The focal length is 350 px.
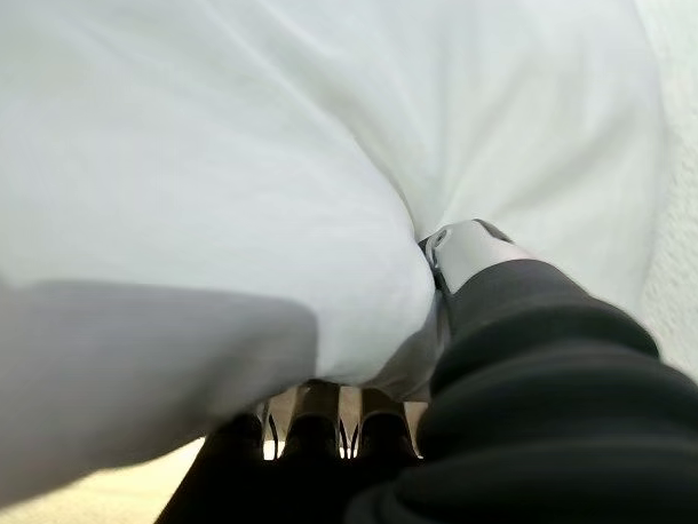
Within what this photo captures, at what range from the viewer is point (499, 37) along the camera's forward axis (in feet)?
0.527

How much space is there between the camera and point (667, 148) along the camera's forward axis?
217 mm

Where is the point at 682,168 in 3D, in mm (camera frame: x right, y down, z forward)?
(205, -57, 220)

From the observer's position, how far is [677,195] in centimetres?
22.1

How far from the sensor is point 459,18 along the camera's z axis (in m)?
0.154

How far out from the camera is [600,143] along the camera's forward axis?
7.18 inches

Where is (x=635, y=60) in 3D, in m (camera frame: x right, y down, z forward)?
(0.147, -0.104, 0.184)

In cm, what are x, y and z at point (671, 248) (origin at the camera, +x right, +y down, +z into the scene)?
(20.3, -0.8, 22.4)

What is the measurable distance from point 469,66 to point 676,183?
165 mm

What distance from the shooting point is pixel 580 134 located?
17.8 cm

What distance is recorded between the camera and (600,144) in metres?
0.182

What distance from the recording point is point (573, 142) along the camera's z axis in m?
0.178

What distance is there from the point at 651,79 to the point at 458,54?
5.16 inches

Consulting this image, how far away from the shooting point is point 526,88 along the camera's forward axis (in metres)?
0.168
